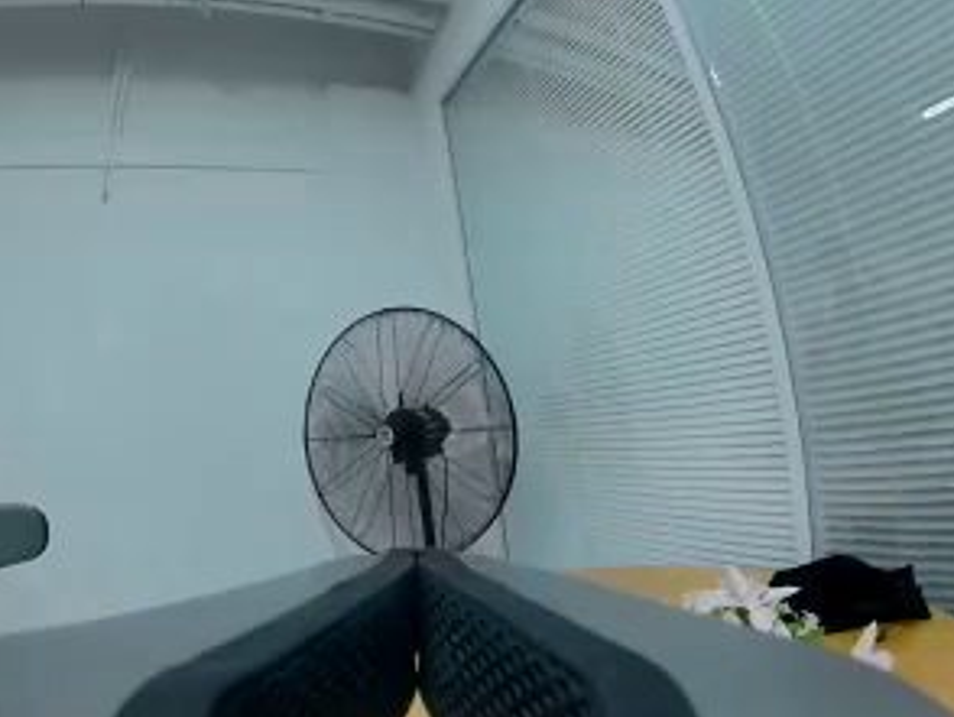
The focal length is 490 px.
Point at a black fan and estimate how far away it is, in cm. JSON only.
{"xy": [413, 420], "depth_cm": 149.4}
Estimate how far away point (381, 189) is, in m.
2.159
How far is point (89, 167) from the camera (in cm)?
174.8
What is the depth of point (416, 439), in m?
1.484
